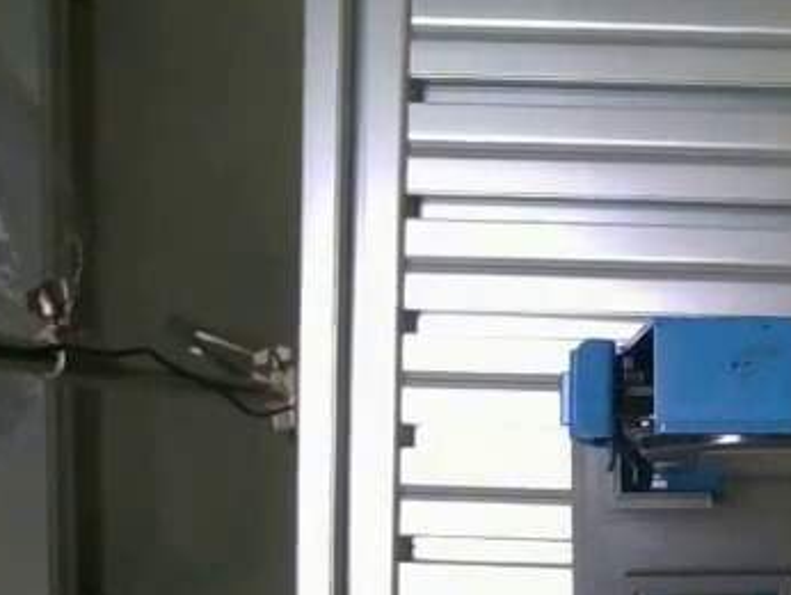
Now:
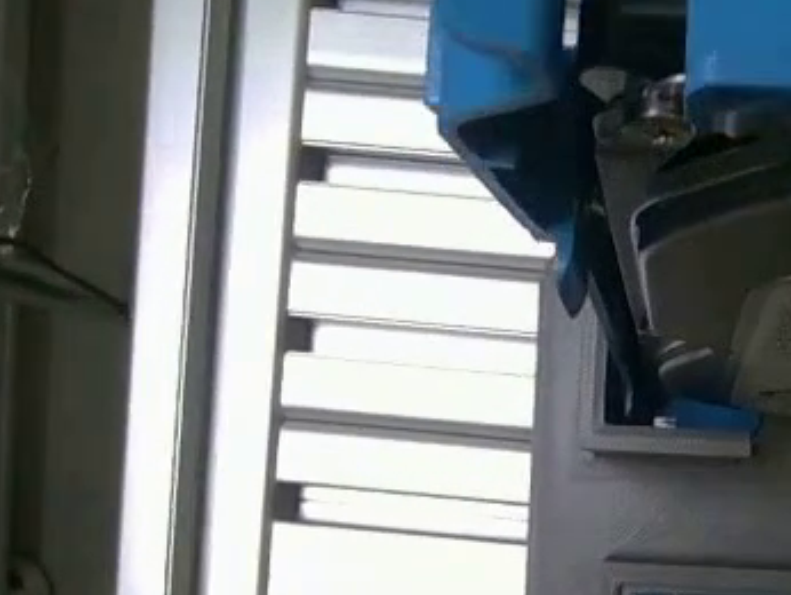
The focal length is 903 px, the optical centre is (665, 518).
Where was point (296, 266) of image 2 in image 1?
[405, 391]
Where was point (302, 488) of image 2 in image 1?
[413, 538]
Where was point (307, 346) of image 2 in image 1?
[411, 442]
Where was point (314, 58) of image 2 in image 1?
[412, 252]
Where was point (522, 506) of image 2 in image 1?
[569, 543]
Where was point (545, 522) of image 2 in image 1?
[584, 555]
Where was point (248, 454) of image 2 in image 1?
[376, 518]
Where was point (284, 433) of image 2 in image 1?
[404, 503]
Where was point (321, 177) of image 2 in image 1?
[416, 328]
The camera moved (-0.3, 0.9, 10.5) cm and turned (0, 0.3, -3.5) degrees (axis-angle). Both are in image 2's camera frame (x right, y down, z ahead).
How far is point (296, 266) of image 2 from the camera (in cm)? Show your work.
Same point in image 1: (405, 391)
Lens distortion: small
Without the rotation = (405, 391) rotated by (0, -0.3, 3.5) degrees = (408, 375)
Disparity in x = 408 - 296 = 112 px
Pixels from centre = 408 - 665 = -257 px
Depth = (focal length × move right - pixels from centre × move ahead) / disparity = (903 × (-0.3) - (-257) × 10.5) / 112 = (-270.9 - (-2698.5)) / 112 = 2427.6 / 112 = 21.7 cm
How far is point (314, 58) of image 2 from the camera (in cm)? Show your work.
Same point in image 1: (412, 252)
Lens distortion: small
Without the rotation = (412, 252) rotated by (0, -0.3, 3.5) degrees = (424, 237)
Disparity in y = 237 - 58 = 179 px
Pixels from centre = 237 - 518 = -281 px
Depth = (focal length × move down - pixels from centre × move ahead) / disparity = (903 × 0.9 - (-281) × 10.5) / 179 = (812.7 - (-2950.5)) / 179 = 3763.2 / 179 = 21.0 cm
